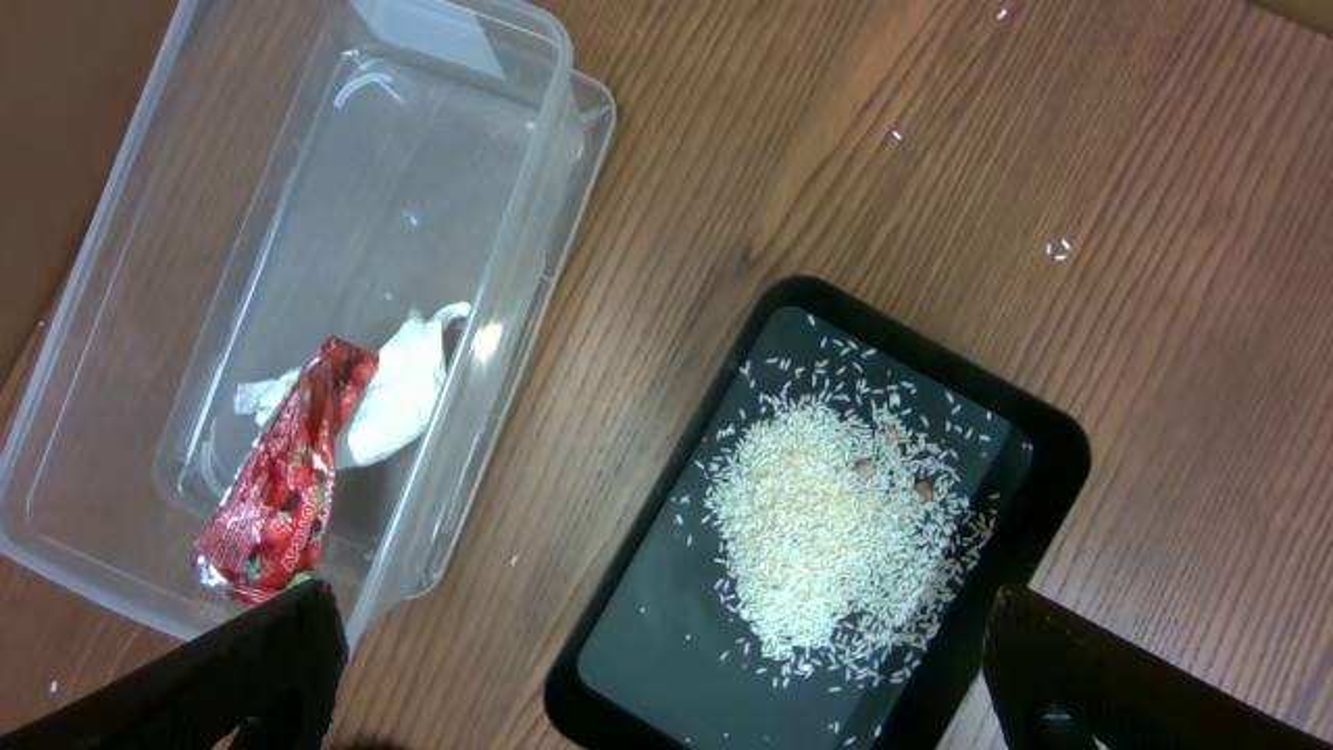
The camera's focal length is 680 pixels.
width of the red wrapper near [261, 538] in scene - 1.8 inches
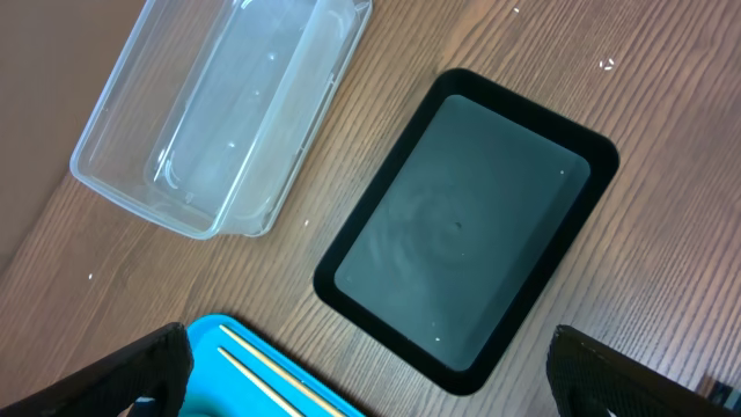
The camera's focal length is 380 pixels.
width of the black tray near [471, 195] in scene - 7.9 inches
